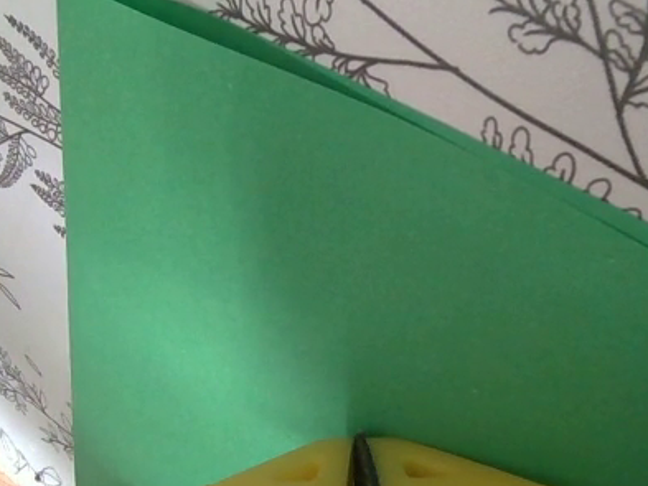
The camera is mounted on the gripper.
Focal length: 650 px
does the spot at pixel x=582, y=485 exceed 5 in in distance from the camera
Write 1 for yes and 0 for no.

0

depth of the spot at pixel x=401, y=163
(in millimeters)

about 69 mm

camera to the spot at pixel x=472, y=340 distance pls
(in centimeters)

about 7.3 cm

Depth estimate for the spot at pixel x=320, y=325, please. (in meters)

about 0.086 m

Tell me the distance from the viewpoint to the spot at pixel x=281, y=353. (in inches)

about 3.6 in

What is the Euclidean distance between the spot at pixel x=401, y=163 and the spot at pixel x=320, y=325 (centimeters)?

about 2.7 cm

